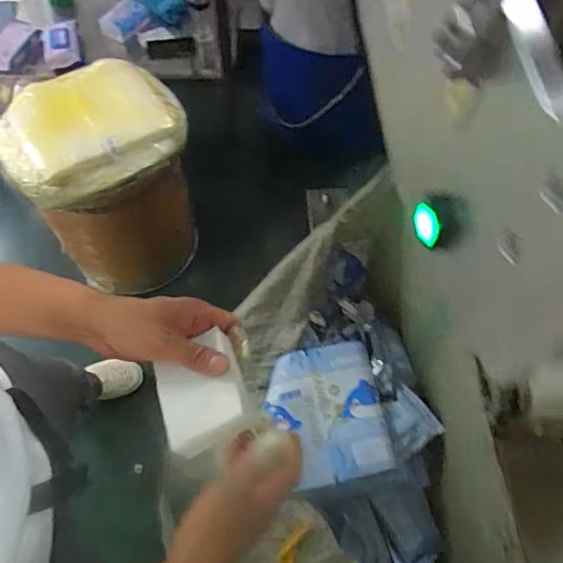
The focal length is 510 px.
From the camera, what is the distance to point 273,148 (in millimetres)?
1736

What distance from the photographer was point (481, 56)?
0.647 ft

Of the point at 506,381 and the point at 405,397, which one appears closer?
the point at 506,381

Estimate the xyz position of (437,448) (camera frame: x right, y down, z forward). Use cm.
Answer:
(23.4, 25.1, 75.7)

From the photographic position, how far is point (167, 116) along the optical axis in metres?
1.163

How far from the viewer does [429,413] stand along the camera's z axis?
28.95 inches

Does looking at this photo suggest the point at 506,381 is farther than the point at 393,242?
No

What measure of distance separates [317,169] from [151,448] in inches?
39.13

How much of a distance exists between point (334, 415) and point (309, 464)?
0.256 feet

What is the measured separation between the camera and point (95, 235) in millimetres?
1409

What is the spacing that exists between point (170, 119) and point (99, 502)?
100.4cm

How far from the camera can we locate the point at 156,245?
143.1 centimetres

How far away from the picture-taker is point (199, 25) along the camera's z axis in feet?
5.267

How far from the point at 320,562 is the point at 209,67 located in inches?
56.95

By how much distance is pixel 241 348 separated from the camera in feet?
1.613

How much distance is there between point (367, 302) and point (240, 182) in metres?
0.982

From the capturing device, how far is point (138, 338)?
0.454 meters

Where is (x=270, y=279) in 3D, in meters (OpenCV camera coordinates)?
(-0.017, -0.004, 0.801)

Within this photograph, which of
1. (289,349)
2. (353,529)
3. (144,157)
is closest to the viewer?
(353,529)

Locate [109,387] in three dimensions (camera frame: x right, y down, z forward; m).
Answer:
(-0.478, 0.294, 1.402)

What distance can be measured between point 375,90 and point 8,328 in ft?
1.785

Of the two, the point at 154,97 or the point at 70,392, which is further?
the point at 154,97

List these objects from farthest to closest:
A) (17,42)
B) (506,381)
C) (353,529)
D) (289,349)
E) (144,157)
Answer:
1. (17,42)
2. (144,157)
3. (289,349)
4. (353,529)
5. (506,381)
